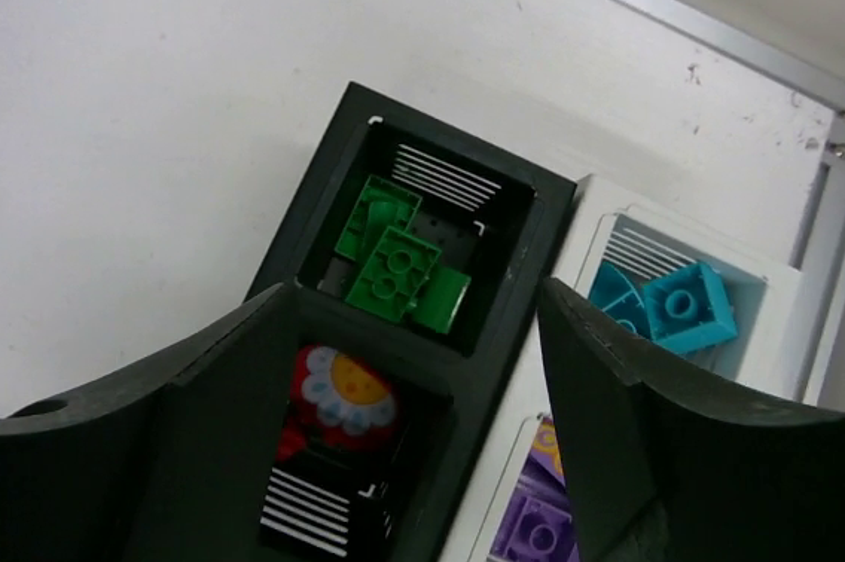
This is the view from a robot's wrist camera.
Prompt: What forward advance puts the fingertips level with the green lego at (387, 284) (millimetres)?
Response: 90mm ahead.

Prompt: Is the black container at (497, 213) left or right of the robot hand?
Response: Pretty sure it's right.

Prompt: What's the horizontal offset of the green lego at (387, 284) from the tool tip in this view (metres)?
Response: Just about 0.021m left.

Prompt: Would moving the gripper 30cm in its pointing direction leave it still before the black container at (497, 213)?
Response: no

